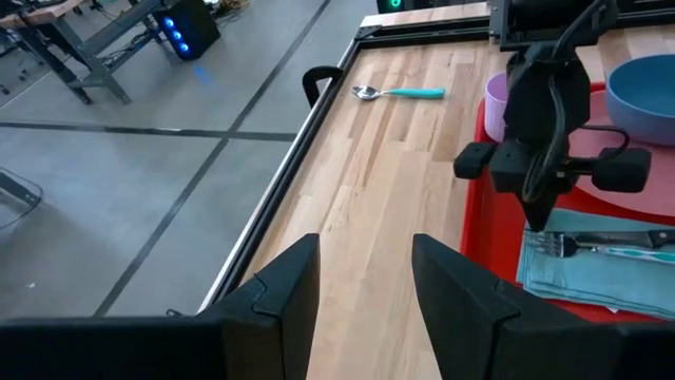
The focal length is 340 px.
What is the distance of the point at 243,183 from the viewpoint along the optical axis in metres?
1.94

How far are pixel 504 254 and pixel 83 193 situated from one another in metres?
2.70

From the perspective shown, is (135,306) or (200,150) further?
(200,150)

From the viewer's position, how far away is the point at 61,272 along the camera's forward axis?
1855mm

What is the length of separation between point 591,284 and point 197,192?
6.472ft

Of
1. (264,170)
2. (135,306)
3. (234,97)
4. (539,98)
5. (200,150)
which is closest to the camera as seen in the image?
(539,98)

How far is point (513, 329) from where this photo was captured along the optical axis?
0.06 metres

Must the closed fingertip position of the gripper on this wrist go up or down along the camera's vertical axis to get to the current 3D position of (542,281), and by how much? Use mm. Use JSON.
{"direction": "down", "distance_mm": 83}

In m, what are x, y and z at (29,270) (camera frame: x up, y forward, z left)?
(-0.447, 1.936, 1.780)

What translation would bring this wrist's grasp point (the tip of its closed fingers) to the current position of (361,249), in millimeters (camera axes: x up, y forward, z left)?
(-63, 382, -21)

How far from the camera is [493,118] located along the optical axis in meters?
0.51

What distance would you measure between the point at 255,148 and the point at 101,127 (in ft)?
5.51

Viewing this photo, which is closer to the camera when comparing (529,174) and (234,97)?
(529,174)

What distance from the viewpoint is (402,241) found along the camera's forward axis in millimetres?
483

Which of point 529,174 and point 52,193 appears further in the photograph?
point 52,193

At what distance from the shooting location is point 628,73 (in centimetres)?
48.7

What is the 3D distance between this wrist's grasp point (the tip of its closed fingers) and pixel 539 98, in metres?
0.25

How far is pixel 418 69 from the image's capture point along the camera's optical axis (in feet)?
2.46

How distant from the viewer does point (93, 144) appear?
2.72 meters

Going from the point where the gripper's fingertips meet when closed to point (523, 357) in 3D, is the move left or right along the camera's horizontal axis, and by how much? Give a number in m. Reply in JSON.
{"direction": "right", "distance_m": 0.019}

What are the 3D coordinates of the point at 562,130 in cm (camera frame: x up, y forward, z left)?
(4.9, 26.9, -17.7)

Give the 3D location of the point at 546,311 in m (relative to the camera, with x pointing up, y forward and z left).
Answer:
(-0.021, 0.060, -0.037)

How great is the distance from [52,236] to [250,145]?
1341mm

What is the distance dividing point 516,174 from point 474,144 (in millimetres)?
124

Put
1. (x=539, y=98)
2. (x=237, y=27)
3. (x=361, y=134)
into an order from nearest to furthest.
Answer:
(x=539, y=98), (x=361, y=134), (x=237, y=27)

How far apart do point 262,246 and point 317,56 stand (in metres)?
2.45

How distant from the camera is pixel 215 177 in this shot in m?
2.04
